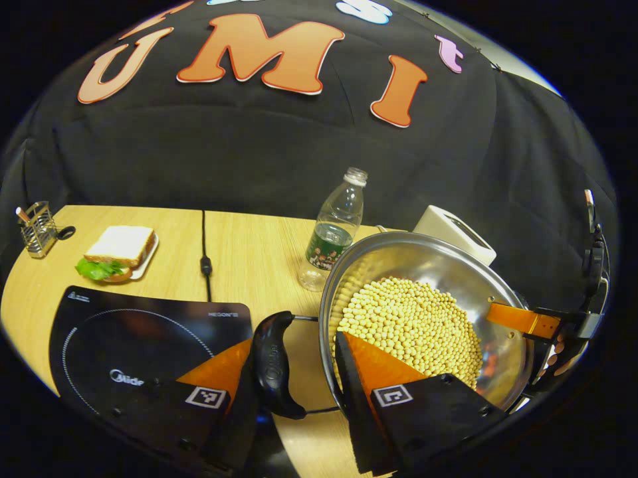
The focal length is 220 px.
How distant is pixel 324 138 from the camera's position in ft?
1.719

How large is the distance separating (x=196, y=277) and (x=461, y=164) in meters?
0.990

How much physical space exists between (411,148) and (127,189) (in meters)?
0.890

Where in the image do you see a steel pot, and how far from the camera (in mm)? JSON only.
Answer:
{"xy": [436, 265], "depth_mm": 263}

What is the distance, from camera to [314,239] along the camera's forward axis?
332 millimetres

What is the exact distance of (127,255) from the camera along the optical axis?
0.241 m

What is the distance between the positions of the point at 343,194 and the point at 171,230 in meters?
0.380

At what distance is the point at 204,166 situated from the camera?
0.461 meters

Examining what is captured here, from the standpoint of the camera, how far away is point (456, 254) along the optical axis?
0.257 meters

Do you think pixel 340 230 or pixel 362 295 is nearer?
pixel 362 295

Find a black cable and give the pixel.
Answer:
[205,259]

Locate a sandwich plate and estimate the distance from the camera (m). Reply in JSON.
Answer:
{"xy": [117, 252], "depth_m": 0.234}

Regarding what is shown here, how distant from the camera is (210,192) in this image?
0.516 m

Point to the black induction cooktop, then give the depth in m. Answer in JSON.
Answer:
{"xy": [137, 338], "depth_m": 0.146}

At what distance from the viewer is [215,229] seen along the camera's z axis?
447mm

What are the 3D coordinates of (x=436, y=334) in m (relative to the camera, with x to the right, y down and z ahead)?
(0.147, 0.129, 0.204)

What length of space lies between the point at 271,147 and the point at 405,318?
516 mm

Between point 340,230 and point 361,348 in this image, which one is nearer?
point 361,348

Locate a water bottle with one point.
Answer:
(333, 232)

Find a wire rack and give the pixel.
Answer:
(38, 229)

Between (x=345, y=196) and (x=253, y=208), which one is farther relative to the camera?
(x=253, y=208)

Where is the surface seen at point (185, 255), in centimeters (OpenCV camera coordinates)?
(-25.1, 3.5, 34.5)

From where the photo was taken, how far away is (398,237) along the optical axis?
0.802 feet
